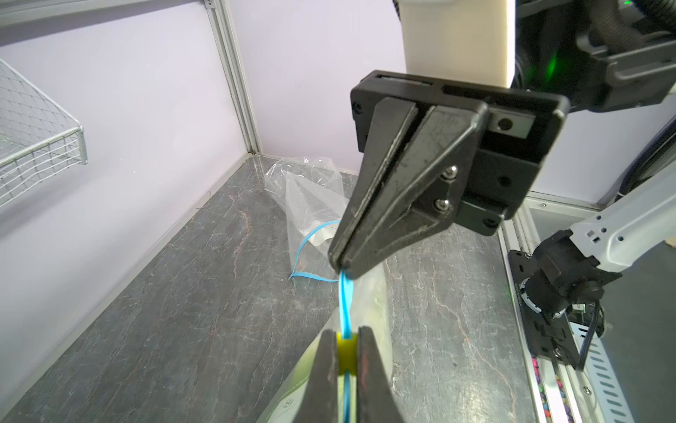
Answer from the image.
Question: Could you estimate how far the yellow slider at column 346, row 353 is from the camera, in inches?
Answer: 3.4

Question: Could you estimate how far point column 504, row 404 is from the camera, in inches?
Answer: 13.4

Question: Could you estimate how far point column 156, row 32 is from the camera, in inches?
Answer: 18.3

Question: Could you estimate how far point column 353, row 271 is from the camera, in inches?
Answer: 4.0

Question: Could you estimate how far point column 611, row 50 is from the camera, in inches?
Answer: 4.6

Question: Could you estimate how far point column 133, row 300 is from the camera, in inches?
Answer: 17.1

